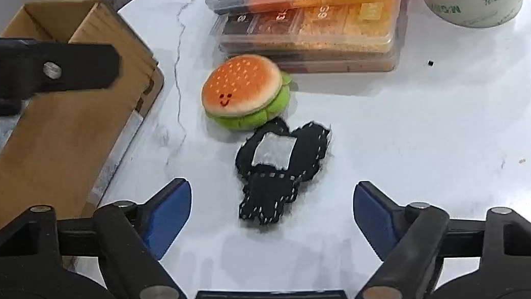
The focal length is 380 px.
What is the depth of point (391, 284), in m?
0.060
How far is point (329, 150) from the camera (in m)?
0.233
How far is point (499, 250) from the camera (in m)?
0.066
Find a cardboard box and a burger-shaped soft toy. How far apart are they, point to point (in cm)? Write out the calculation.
Cardboard box: pixel (56, 153), depth ≈ 22.5 cm
Burger-shaped soft toy: pixel (245, 92), depth ≈ 23.9 cm
Difference in the image plane ≈ 13.5 cm
Depth difference = 23.9 - 22.5 = 1.4 cm
Straight-line distance = √(difference in the image plane² + depth difference²) = √(13.5² + 1.4²) = 13.6 cm
